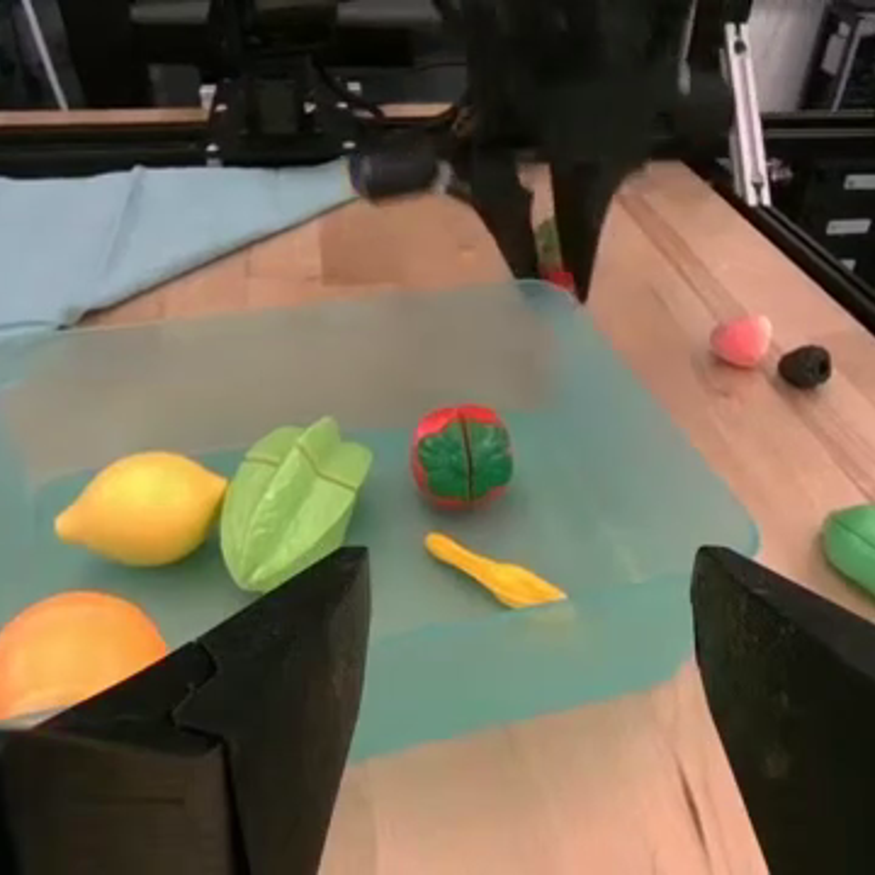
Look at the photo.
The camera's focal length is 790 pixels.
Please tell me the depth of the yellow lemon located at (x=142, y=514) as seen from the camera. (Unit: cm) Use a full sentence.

Relative to the camera, the yellow lemon located at (x=142, y=514) sits at a depth of 28.7 centimetres.

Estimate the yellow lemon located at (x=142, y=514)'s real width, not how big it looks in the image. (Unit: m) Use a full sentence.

The true width of the yellow lemon located at (x=142, y=514) is 0.046 metres.

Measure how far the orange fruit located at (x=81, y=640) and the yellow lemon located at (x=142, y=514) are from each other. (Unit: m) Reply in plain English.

Straight-line distance, the orange fruit located at (x=81, y=640) to the yellow lemon located at (x=142, y=514): 0.074 metres.

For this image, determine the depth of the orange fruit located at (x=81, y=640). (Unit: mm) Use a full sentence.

Seen from the camera, the orange fruit located at (x=81, y=640) lies at a depth of 220 millimetres.

